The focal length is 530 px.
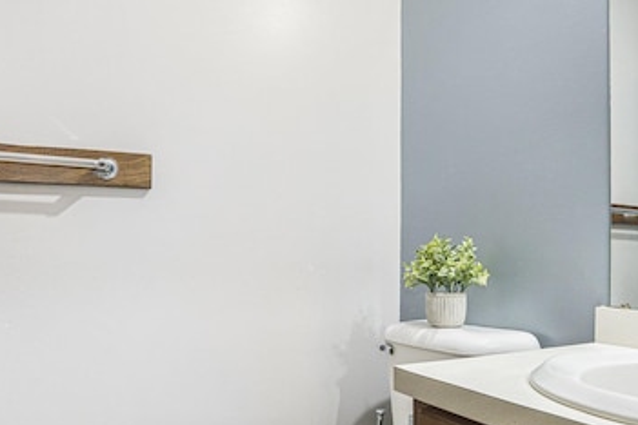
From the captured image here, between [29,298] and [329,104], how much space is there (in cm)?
103

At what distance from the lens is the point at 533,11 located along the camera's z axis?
1.42 metres

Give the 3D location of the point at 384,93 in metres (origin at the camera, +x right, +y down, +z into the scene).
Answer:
(0.24, -0.41, 1.91)

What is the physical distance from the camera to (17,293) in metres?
1.39

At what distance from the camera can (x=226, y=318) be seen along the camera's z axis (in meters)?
1.59

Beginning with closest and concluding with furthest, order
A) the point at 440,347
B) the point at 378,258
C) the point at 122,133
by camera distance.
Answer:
the point at 440,347
the point at 122,133
the point at 378,258

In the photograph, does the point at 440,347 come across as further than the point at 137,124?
No

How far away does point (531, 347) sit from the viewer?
1230 millimetres

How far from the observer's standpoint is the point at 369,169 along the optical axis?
185 cm

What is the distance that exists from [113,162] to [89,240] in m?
0.22

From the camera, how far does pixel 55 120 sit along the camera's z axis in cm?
148

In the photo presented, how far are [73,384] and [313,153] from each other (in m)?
0.95

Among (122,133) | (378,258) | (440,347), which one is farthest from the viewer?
(378,258)

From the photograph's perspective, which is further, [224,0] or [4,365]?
[224,0]

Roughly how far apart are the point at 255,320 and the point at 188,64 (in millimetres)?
769

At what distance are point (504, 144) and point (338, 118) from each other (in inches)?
22.5

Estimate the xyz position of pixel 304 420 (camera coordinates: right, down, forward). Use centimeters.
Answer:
(-4, 67, 165)

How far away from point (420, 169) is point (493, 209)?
37 centimetres

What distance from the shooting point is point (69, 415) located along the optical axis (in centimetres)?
141

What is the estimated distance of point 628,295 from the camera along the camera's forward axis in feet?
3.62

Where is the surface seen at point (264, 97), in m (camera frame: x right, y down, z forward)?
(-0.16, -0.34, 1.71)

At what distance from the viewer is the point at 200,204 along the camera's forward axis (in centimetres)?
159

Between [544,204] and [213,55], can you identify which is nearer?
[544,204]
